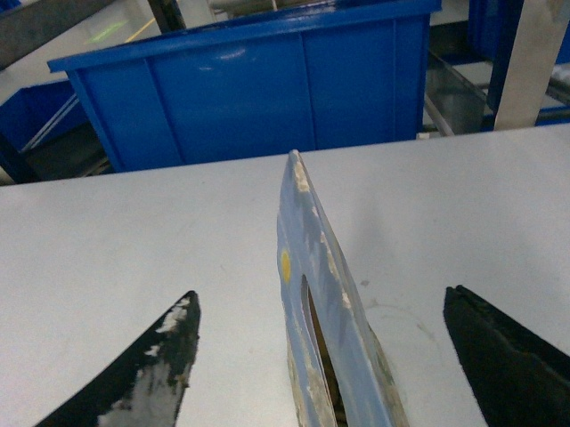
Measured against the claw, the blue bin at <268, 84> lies left.
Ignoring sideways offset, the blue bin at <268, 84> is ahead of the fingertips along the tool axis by 38 cm.
